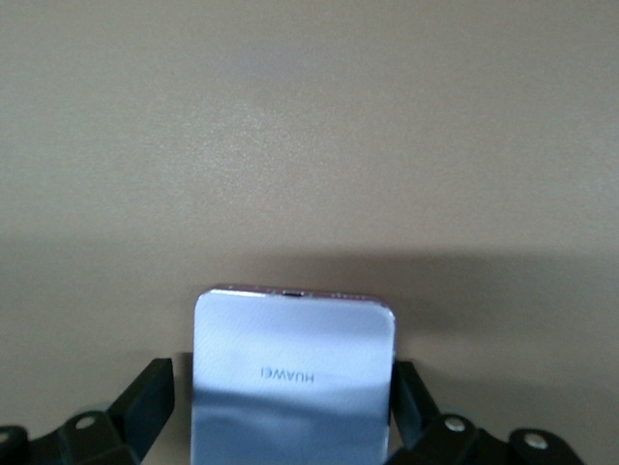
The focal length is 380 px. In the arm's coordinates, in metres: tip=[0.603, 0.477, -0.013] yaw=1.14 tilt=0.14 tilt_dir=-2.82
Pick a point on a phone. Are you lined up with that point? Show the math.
Phone: pixel (291, 379)
Where the gripper would land: (287, 370)
Gap right in the picture ~ 0.006 m
Gap up in the picture ~ 0.007 m (measured in the arm's xy plane; from this camera angle, the point appears below the landing spot)
Picture right, in the arm's axes = (cos(yaw), sin(yaw)) = (cos(1.14), sin(1.14)) = (0.418, 0.909)
Picture up, in the arm's axes = (-sin(yaw), cos(yaw)) = (-0.909, 0.418)
Move = gap right * picture right + gap up * picture up = 0.006 * (0.418, 0.909) + 0.007 * (-0.909, 0.418) = (-0.004, 0.008) m
Goal = tip + move = (0.603, 0.477) + (-0.004, 0.008) = (0.599, 0.485) m
Distance to move = sqrt((-0.004)**2 + 0.008**2) = 0.009 m
Lined up (within 0.02 m)? 0.009 < 0.02, so yes
